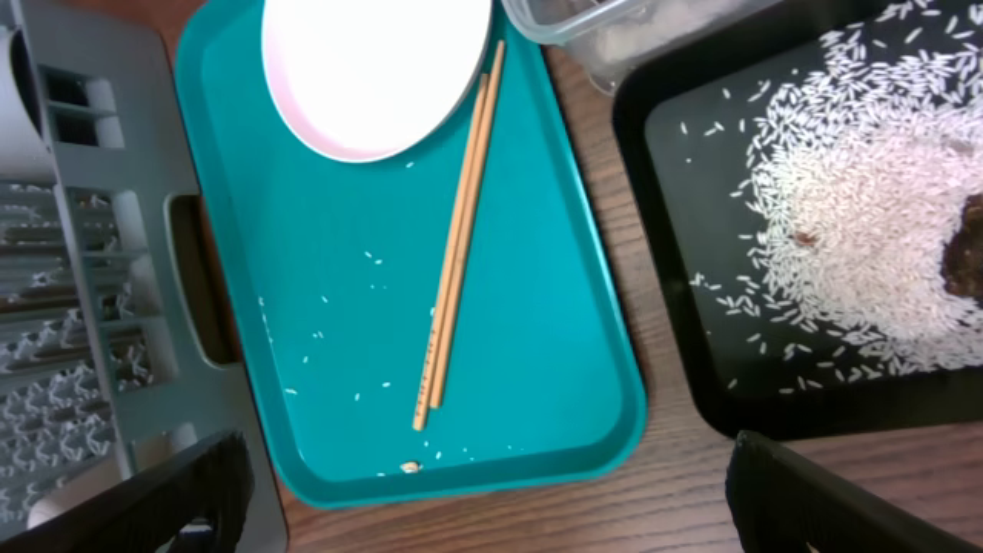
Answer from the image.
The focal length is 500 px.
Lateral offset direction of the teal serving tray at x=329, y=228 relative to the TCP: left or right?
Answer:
Left for the teal serving tray at x=329, y=228.
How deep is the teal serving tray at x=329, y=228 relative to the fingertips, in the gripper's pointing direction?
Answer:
28.3cm more.
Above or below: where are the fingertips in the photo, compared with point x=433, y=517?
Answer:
The fingertips appear above point x=433, y=517 in the photo.
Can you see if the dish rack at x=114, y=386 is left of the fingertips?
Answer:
yes
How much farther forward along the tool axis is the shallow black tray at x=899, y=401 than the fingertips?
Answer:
That'd be 11.3cm.
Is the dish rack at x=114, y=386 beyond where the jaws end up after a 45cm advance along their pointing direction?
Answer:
no
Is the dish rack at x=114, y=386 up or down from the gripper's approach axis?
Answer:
It's down.
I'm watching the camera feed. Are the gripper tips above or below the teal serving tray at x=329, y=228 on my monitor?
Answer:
In the image, the gripper tips are below the teal serving tray at x=329, y=228.
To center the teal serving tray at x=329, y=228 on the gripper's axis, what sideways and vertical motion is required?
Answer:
The gripper should go 12.1cm left and 5.3cm down.
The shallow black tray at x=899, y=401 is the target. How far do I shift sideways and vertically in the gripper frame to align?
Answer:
Shift 19.0cm right and 7.7cm down.
